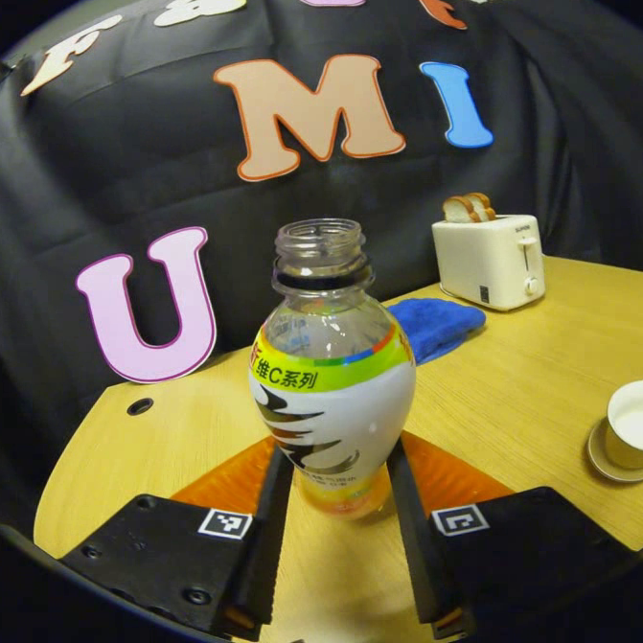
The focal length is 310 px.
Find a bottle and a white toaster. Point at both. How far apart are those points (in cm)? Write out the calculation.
Bottle: pixel (332, 361), depth ≈ 7.6 cm
White toaster: pixel (490, 256), depth ≈ 41.2 cm
Difference in the image plane ≈ 25.1 cm
Depth difference = 41.2 - 7.6 = 33.6 cm
Straight-line distance = sqrt(difference in the image plane^2 + depth difference^2) = sqrt(25.1^2 + 33.6^2) = 41.9 cm
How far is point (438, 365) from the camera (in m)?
0.343
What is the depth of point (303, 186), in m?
0.512
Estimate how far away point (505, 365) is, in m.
0.303
